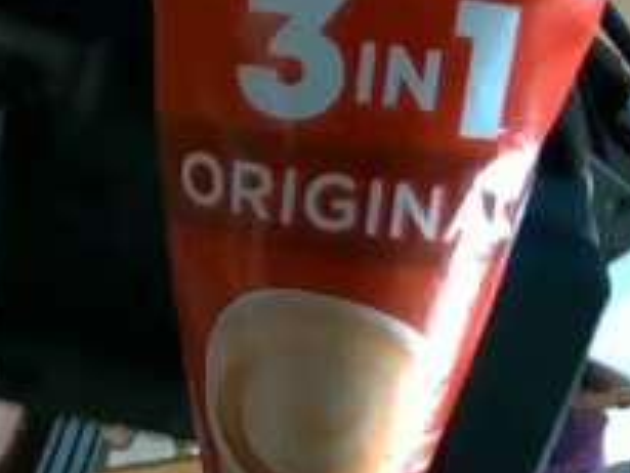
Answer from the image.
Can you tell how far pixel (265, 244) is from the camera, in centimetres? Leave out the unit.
6.7
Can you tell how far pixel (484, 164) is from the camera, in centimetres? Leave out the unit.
6.5
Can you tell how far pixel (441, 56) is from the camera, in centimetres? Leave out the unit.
6.2
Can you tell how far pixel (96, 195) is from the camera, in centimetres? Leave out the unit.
13.8
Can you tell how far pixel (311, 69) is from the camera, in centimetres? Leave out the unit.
6.3
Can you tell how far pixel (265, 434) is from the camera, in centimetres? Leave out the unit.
7.1
